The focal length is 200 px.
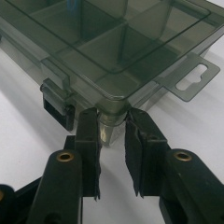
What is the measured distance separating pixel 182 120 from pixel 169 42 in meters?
0.058

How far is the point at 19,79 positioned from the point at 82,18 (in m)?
0.074

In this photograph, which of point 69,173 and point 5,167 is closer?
point 69,173

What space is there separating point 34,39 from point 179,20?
125 millimetres

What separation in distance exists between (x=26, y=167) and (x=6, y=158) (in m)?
0.014

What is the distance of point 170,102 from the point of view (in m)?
0.164

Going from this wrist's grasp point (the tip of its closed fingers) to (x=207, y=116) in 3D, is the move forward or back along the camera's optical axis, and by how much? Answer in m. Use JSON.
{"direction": "forward", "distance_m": 0.048}

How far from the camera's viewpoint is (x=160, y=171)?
0.076 metres

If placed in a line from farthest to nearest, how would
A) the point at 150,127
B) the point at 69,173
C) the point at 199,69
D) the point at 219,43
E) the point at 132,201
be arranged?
the point at 219,43 → the point at 199,69 → the point at 132,201 → the point at 150,127 → the point at 69,173

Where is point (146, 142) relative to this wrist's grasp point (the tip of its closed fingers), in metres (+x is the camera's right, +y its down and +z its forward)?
(0.013, 0.004, -0.039)

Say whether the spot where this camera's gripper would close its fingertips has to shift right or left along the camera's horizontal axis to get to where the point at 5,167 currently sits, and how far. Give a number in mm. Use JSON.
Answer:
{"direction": "left", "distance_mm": 64}

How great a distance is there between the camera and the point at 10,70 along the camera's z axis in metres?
0.162

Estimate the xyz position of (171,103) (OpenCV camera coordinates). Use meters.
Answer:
(0.046, -0.007, 0.164)

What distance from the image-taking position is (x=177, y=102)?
0.165m

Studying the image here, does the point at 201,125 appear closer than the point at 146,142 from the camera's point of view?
No

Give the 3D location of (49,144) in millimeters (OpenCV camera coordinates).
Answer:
(-41, 22, 130)

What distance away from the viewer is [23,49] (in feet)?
0.415

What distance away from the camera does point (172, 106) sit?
16.2 centimetres

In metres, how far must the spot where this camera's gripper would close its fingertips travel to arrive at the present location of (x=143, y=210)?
0.052

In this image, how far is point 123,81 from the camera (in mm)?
89

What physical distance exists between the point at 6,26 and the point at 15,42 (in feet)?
0.037

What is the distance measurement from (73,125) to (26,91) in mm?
56

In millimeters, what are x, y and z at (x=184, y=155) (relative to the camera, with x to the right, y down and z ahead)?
(24, 15, 71)

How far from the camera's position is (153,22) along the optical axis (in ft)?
0.547

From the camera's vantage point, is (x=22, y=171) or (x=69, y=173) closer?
(x=69, y=173)

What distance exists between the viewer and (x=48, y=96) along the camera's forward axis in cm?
11.7

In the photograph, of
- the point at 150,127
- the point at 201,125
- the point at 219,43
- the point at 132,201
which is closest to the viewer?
the point at 150,127
